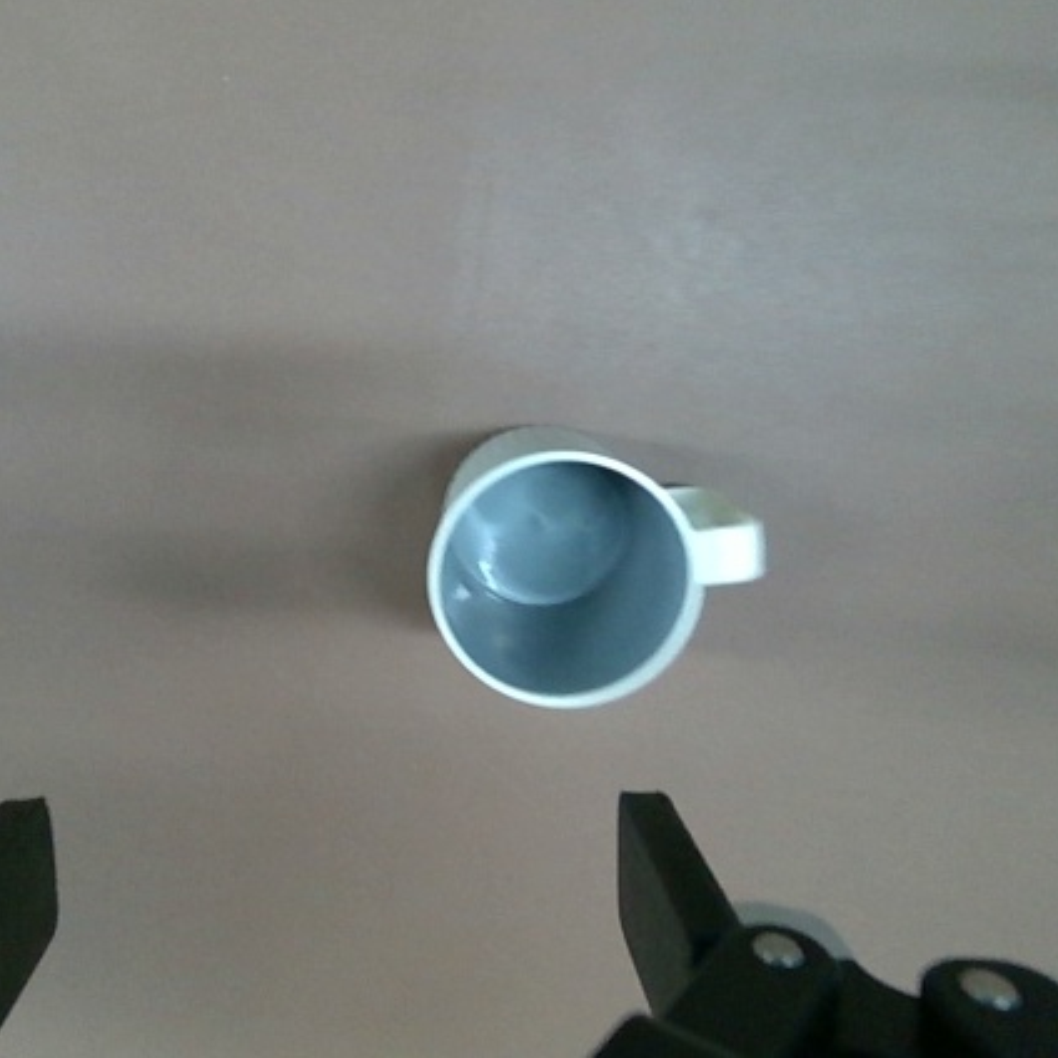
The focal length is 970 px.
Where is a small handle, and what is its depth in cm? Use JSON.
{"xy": [724, 535], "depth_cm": 30.0}
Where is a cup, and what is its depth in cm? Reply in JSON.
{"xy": [575, 570], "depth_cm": 38.2}
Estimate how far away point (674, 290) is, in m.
0.370
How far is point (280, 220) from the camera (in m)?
0.375
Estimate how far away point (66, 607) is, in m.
0.407
